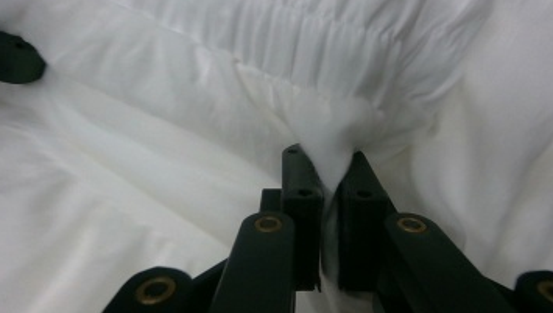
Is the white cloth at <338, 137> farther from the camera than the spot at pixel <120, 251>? No
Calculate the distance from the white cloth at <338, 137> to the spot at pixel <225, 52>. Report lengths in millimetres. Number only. 62
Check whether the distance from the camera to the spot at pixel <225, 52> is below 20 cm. Yes
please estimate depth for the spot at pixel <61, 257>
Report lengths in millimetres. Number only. 129
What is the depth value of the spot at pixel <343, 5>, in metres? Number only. 0.113
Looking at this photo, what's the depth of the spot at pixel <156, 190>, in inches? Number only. 5.1
